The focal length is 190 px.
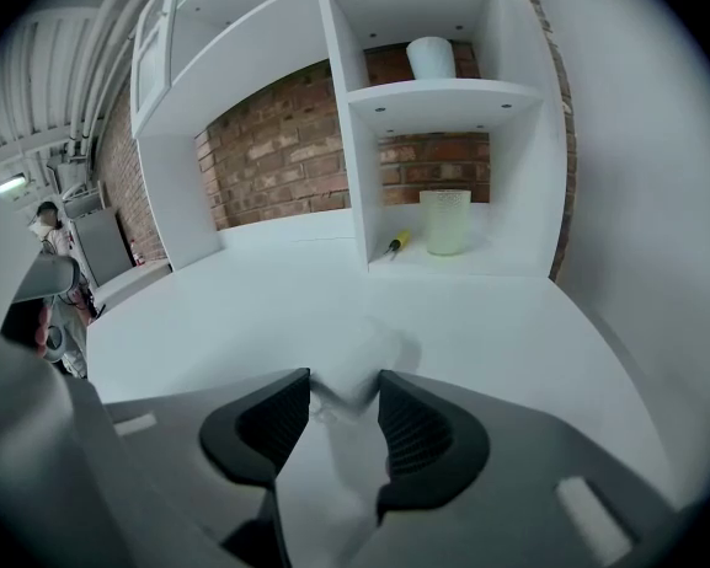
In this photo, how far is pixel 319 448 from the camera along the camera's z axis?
9.0 cm

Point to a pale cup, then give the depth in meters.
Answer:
[446,223], 0.259 meters

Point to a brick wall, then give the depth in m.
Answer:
(276, 161), 0.547 m

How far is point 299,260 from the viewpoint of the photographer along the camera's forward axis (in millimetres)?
406

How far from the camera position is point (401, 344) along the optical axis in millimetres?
159

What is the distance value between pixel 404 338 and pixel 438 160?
0.51 meters

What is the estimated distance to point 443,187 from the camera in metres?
0.47

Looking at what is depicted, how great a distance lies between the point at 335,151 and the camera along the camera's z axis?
0.49m

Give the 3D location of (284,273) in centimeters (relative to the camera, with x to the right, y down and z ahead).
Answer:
(-13.4, -2.0, 34.3)

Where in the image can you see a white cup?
(431, 58)

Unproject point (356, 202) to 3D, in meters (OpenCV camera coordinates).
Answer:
(0.002, -0.116, 0.251)

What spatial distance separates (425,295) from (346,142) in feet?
0.74

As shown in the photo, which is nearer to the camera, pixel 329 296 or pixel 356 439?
pixel 356 439

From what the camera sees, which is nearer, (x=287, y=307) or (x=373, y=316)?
(x=373, y=316)

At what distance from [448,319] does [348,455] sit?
151 millimetres

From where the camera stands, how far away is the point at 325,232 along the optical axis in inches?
21.13

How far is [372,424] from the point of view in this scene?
0.339 feet

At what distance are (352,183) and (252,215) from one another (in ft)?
2.03

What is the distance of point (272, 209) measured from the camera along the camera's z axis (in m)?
0.64
